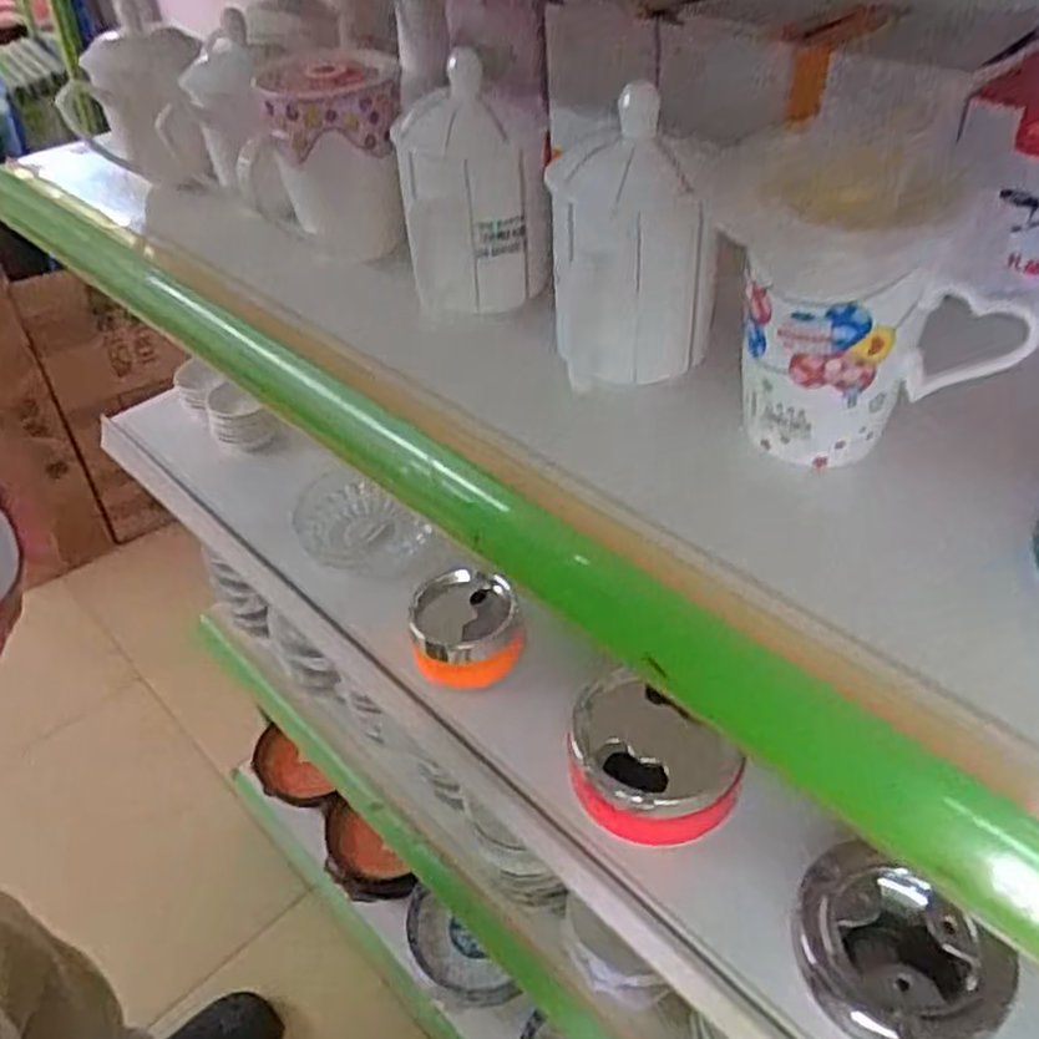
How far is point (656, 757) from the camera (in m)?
0.556
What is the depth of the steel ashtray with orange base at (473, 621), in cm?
68.9
